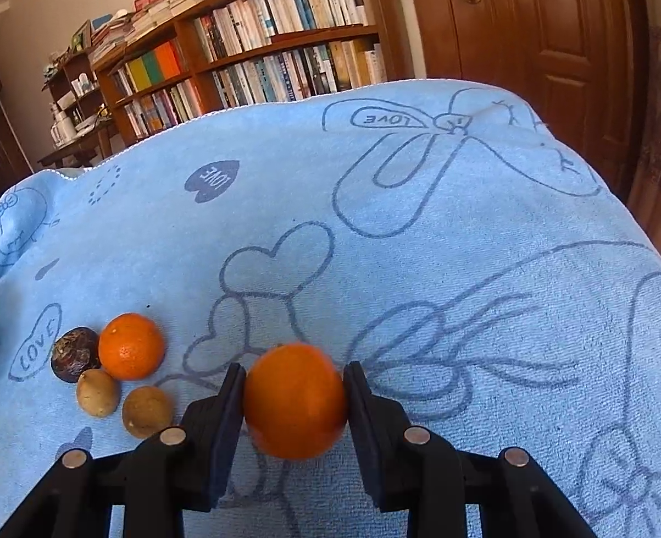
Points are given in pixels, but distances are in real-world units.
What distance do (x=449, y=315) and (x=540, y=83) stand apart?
115.1 cm

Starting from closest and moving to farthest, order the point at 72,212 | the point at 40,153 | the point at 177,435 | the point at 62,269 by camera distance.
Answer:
1. the point at 177,435
2. the point at 62,269
3. the point at 72,212
4. the point at 40,153

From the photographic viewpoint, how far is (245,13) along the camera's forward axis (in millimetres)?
962

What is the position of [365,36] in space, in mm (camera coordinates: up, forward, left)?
(722, 869, -127)

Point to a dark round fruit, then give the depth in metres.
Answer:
(74, 355), 0.162 metres

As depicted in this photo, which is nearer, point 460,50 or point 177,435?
point 177,435

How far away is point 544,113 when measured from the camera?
2.980 feet

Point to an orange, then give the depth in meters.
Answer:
(295, 401), 0.098 meters

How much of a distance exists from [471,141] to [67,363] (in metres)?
0.34

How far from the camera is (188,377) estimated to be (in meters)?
0.16

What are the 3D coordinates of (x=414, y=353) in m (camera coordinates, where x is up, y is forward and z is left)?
(-0.039, 0.151, -0.040)

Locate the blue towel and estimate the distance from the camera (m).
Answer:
[408,209], 0.222 m

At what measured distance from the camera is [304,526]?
101mm

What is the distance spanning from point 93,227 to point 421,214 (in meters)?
0.35

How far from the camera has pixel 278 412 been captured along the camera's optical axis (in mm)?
97

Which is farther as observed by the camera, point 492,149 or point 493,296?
point 492,149

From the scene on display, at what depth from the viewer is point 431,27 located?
0.91 m

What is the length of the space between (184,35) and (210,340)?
1.42 metres

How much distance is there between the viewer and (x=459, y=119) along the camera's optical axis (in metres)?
0.32

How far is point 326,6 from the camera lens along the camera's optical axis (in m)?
0.86
